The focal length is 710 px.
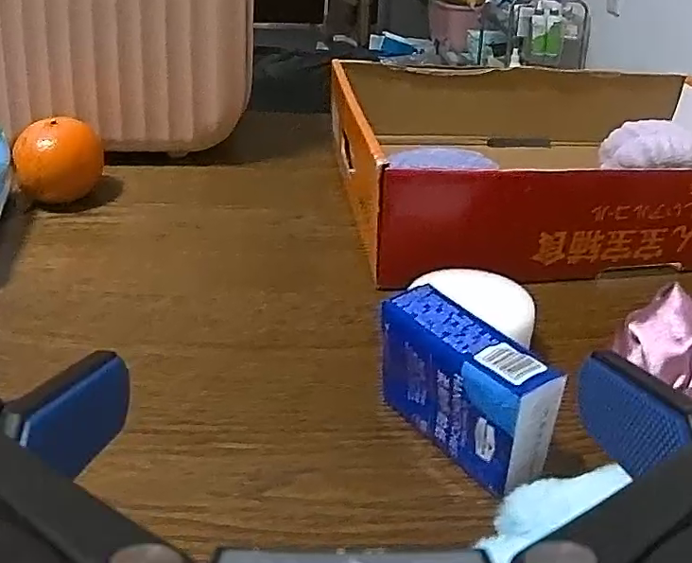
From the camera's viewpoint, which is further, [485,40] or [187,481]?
[485,40]

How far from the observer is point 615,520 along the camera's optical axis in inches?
2.81

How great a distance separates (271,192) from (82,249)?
0.143 m

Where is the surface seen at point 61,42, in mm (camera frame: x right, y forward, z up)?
(-205, 457, 166)

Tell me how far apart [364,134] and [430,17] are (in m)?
2.563

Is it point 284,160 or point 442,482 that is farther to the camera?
point 284,160

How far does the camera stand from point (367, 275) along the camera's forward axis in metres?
0.395

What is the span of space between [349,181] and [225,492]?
264 millimetres

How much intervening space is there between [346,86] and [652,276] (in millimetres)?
236

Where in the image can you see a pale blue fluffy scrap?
[559,503]

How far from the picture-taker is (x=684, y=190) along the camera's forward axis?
0.369 metres

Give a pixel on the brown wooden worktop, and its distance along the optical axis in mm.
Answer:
(190, 290), 372 mm

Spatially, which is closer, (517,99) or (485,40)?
(517,99)

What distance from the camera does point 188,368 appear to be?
12.49 inches

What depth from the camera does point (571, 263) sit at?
38.7cm

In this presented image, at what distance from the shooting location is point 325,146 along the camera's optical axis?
56.6 centimetres

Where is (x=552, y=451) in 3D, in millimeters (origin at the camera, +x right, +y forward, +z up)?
(84, 277, -71)

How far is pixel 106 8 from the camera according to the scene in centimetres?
44.7

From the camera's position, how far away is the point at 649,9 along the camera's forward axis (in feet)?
5.180
